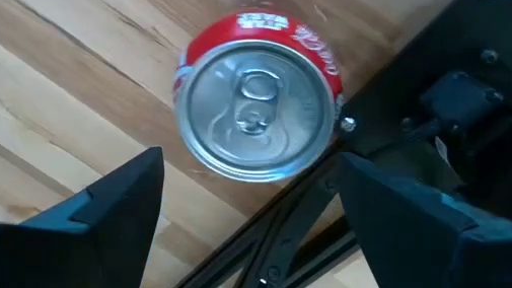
Seen from the camera, the red Coca-Cola can at column 258, row 123 lies at a depth of 11 cm.
In the gripper frame, the vertical correction needed to align with the red Coca-Cola can at column 258, row 123 is 1 cm up.
